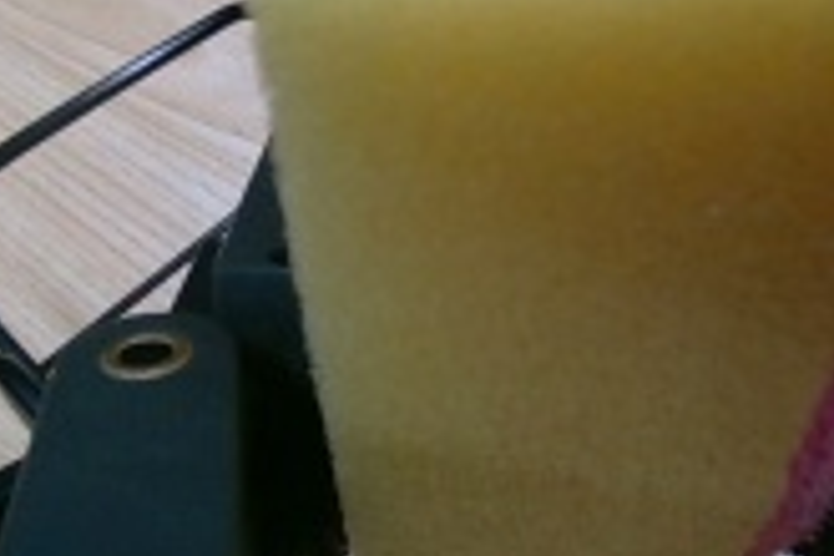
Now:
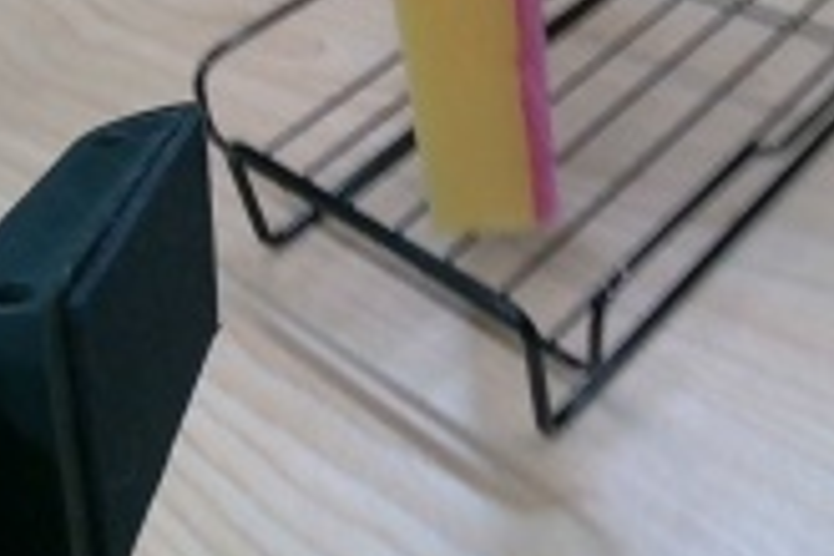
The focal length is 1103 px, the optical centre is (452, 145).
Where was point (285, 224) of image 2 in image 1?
hidden
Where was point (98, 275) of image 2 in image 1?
on the gripper
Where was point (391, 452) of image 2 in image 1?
out of view
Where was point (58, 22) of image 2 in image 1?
out of view
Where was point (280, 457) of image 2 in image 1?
out of view
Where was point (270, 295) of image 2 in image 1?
out of view
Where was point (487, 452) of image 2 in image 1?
out of view
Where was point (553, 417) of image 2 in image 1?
out of view
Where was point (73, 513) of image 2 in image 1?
on the gripper
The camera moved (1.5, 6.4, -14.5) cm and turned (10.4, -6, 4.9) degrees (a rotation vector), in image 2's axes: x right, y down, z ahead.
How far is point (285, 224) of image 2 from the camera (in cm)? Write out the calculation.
Match in image 1: hidden, so can't triangulate
Depth ≈ 33.6 cm
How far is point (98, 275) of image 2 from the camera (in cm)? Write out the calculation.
Match in image 1: it moves with the camera, so can't triangulate
Depth ≈ 7.3 cm
